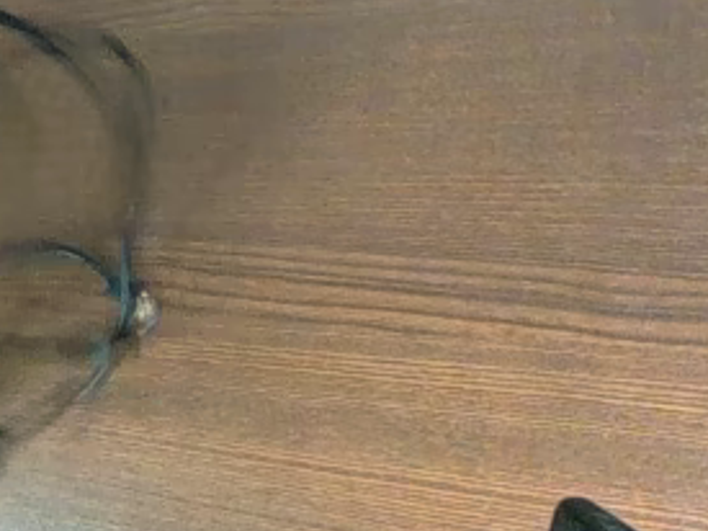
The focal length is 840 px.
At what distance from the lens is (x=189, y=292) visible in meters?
0.441

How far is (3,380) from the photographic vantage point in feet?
1.516

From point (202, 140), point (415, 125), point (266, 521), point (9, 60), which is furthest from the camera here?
point (9, 60)

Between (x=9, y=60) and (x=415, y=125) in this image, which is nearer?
(x=415, y=125)

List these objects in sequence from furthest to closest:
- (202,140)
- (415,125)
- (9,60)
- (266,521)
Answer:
(9,60) > (202,140) > (415,125) > (266,521)

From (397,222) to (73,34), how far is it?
252mm

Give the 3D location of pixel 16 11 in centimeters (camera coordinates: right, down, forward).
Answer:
(-22.5, -17.0, 52.9)

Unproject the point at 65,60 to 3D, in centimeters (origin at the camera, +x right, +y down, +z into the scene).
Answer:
(-18.2, -12.9, 50.5)

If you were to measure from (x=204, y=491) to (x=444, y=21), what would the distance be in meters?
0.267

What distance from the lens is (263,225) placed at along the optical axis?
1.438ft

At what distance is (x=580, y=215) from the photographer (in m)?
0.394

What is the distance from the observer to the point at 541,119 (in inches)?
16.14

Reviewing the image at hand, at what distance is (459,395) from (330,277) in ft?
0.279

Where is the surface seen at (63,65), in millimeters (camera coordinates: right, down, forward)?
(-184, -126, 505)

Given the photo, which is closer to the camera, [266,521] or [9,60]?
[266,521]

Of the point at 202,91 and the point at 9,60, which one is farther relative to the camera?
the point at 9,60

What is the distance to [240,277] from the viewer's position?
1.428 feet

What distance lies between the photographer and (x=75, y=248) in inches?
18.48

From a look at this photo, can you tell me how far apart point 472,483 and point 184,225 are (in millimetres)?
200

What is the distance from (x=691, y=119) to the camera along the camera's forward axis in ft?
1.282

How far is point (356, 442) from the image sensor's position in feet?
1.306

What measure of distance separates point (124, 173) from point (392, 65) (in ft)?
0.537

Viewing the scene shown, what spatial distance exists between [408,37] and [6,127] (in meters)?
0.259
